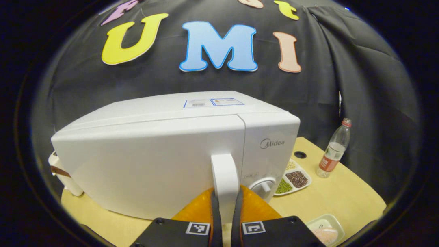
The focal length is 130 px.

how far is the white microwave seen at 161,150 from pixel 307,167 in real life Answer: 47.0 centimetres
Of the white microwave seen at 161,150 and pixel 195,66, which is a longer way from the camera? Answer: Pixel 195,66
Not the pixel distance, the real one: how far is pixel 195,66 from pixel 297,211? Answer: 68.0 centimetres
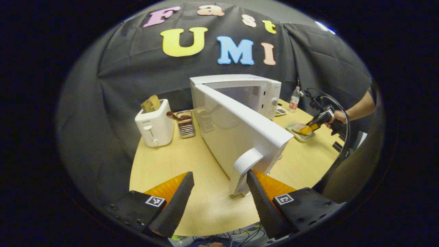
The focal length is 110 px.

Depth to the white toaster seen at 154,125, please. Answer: 37.8 centimetres
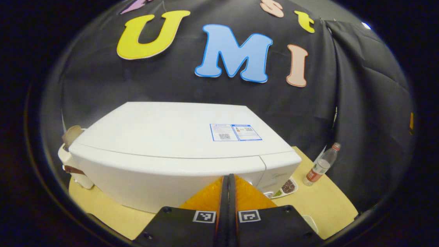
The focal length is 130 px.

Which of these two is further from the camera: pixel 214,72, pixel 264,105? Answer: Pixel 264,105
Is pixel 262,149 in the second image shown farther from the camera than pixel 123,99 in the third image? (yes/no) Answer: No
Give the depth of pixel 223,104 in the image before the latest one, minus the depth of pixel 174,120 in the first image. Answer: 8.1 centimetres
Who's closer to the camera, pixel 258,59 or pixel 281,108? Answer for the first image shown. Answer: Pixel 258,59
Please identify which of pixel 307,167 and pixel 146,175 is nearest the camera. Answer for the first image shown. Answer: Pixel 146,175
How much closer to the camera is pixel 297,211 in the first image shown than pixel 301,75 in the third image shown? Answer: 36.3 centimetres
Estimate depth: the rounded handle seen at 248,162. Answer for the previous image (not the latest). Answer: 13.8 centimetres
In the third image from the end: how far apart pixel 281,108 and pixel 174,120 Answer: 62.4 centimetres
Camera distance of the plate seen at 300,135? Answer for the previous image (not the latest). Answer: 47.8 centimetres
